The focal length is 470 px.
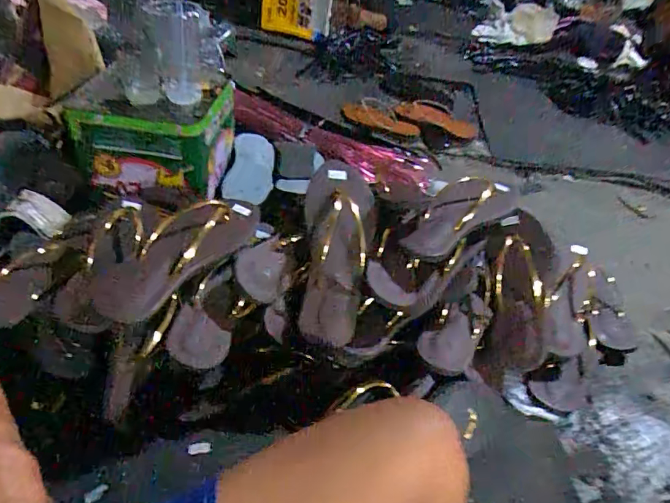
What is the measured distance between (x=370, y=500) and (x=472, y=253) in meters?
0.385

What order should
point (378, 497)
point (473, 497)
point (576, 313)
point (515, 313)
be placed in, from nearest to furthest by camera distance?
point (378, 497) < point (473, 497) < point (515, 313) < point (576, 313)

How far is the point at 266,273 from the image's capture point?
2.018 feet

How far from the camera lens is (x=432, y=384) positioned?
1.999 feet

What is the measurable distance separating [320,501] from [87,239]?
0.447 m

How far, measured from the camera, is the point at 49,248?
2.004ft

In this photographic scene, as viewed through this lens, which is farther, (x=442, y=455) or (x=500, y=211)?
(x=500, y=211)

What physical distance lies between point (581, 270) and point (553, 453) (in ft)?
0.973

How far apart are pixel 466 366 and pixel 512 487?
153mm

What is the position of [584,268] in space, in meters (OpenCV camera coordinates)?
(0.409, 0.029, 0.770)

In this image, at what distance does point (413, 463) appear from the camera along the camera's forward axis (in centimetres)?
39.2

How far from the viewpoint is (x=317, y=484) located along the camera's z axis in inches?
15.27

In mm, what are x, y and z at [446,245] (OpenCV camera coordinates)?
(155, -8, 649)

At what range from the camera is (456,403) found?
608 mm

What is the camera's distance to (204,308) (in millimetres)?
608

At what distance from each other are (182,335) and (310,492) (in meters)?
0.292

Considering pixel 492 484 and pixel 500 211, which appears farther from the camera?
pixel 500 211

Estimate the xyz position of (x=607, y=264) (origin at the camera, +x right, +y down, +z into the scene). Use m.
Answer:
(0.705, 0.033, 1.218)

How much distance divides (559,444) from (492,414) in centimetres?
11.1

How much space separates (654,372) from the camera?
0.768 meters

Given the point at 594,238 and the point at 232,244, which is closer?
the point at 232,244

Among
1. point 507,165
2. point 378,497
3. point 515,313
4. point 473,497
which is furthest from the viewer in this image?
point 507,165

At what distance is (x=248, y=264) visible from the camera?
2.007 feet
